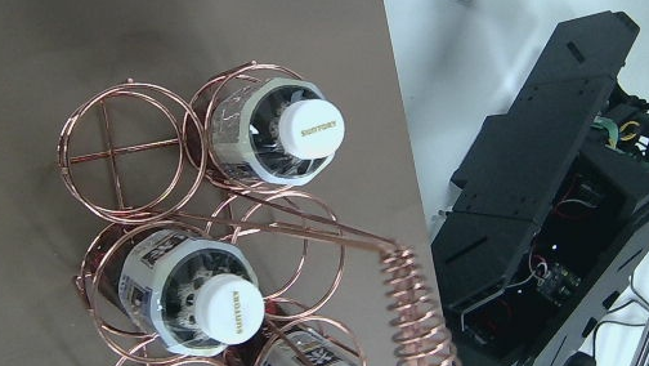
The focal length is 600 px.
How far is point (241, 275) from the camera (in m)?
0.350
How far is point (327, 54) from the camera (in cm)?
54.2
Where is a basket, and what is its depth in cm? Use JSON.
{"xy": [116, 159], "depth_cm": 47.1}
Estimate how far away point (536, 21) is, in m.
0.784
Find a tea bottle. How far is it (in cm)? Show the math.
Pixel: (295, 129)
Edge pixels: (274, 183), (280, 78)
Span in pixels = sqrt((280 - 274)**2 + (183 - 78)**2) = 105 px
Actual span ~ 6.9 cm
Depth = focal length * actual span / span in pixels = 600 * 6.9 / 105 = 39.4 cm
